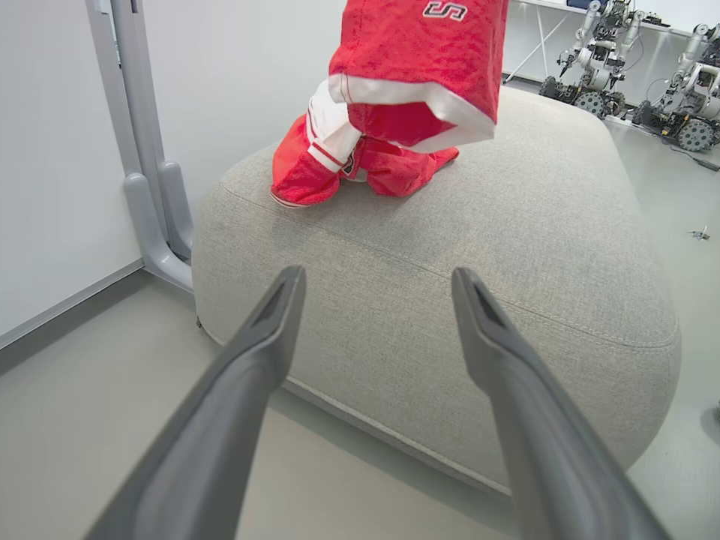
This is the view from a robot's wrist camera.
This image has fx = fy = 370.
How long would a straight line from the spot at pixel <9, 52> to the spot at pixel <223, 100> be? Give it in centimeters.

35.4 centimeters

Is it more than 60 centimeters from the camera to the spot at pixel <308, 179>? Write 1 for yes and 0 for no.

0

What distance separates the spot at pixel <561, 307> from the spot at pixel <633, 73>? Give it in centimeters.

345.6 centimeters

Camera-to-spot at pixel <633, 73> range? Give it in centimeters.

271.0 centimeters

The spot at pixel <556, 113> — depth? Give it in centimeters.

80.6 centimeters

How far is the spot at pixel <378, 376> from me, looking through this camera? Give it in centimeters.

39.9 centimeters

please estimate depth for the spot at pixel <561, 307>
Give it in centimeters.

32.2 centimeters

